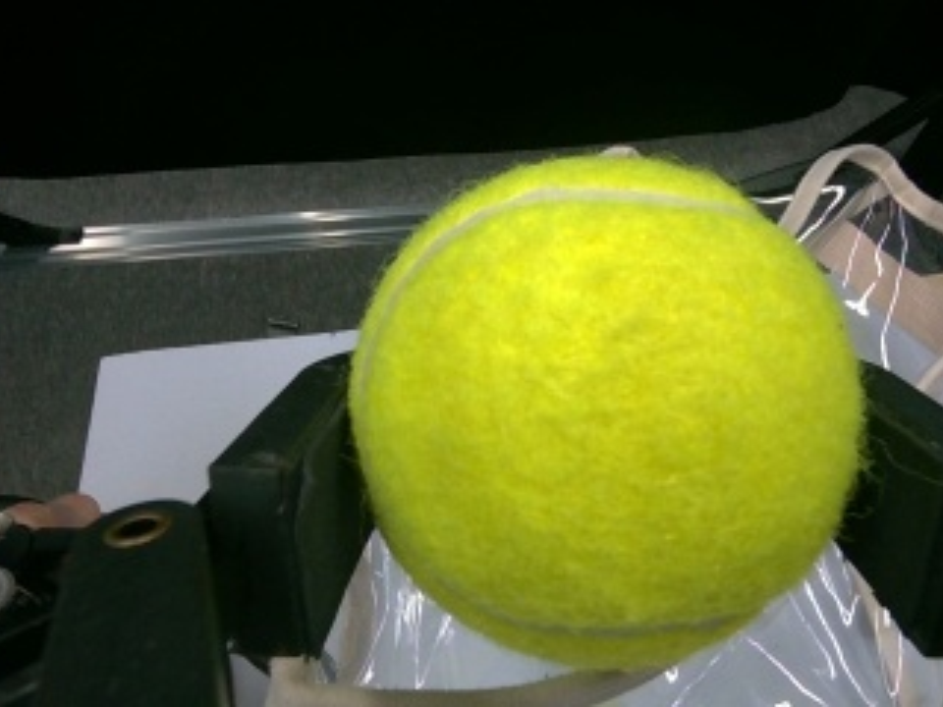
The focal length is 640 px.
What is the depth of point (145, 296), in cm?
122.1
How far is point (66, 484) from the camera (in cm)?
101.2
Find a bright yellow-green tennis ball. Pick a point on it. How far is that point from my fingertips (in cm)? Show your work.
Where the fingertips would meet: at (585, 390), depth ≈ 11.2 cm
Bright yellow-green tennis ball: at (608, 402), depth ≈ 6.4 cm
Forward = object depth - fingertip depth = 6.4 - 11.2 = -4.8 cm
Right of the fingertips ≈ -0.2 cm
Down from the fingertips ≈ -0.2 cm
Total distance = √(forward² + right² + down²) = √((-4.8)² + (-0.2)² + (-0.2)²) = 4.8 cm
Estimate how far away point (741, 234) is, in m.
0.071
